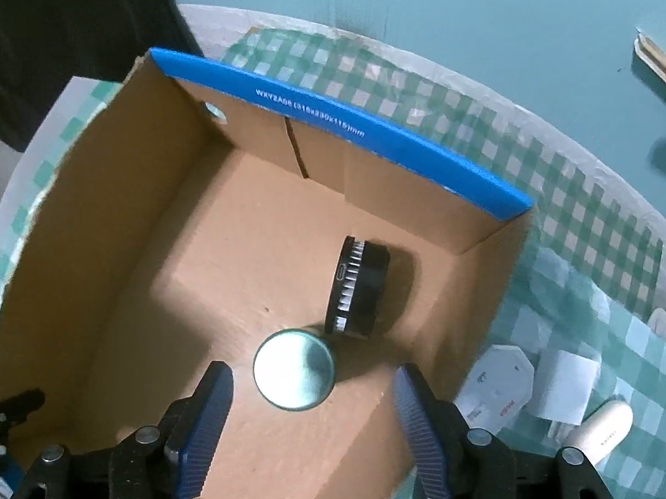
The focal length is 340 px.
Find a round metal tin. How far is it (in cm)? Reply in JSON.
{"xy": [293, 369], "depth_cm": 17.0}
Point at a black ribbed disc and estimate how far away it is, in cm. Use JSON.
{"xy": [360, 286], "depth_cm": 17.7}
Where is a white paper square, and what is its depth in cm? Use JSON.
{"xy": [566, 386], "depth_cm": 18.5}
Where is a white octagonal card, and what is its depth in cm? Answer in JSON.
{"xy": [497, 386], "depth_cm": 19.7}
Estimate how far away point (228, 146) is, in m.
0.259
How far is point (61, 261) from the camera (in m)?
0.177
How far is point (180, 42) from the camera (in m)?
0.778
